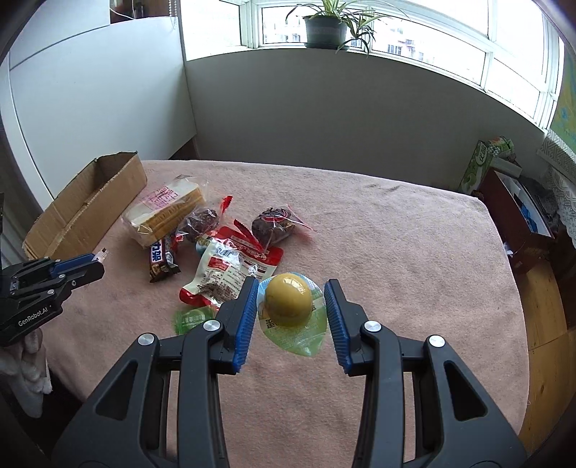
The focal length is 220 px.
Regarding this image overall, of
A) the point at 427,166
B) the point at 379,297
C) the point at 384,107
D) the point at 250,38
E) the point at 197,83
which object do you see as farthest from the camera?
the point at 250,38

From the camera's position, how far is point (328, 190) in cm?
31.3

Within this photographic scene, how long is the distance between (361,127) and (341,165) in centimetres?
17.2

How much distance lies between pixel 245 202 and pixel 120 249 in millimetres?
194

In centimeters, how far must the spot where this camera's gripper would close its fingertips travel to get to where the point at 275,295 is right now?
2.5

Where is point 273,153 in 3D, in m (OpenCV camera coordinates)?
(-0.058, -0.284, 0.821)

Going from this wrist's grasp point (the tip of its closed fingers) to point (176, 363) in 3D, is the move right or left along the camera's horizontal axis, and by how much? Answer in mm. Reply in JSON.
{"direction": "left", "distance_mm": 41}

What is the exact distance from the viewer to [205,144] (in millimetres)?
843

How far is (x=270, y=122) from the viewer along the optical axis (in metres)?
0.73

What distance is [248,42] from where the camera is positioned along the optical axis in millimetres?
1023

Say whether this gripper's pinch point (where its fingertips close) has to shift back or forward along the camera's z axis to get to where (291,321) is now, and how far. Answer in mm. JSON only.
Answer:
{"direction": "back", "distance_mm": 25}

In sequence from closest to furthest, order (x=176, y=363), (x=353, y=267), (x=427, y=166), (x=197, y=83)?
(x=176, y=363)
(x=353, y=267)
(x=197, y=83)
(x=427, y=166)

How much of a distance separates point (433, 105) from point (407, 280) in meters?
0.67

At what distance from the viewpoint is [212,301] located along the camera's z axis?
0.630 ft

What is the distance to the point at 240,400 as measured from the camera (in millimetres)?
136

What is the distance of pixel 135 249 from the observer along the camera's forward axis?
0.24 meters

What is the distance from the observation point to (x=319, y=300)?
4.67 inches

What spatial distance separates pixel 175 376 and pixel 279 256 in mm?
163

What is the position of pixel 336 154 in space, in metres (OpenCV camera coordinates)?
(0.173, -0.268, 0.772)

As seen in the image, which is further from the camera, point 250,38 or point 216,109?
point 250,38

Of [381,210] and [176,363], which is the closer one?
[176,363]

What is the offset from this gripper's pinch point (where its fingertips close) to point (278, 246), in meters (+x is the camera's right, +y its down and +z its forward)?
(-0.013, -0.015, 0.118)

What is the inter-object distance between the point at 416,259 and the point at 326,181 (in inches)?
6.85

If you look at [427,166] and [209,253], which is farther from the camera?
[427,166]

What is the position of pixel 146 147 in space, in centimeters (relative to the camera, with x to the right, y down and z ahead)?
(-44.8, -25.0, 56.0)

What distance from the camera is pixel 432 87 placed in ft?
1.64

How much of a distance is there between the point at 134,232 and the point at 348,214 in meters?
0.27
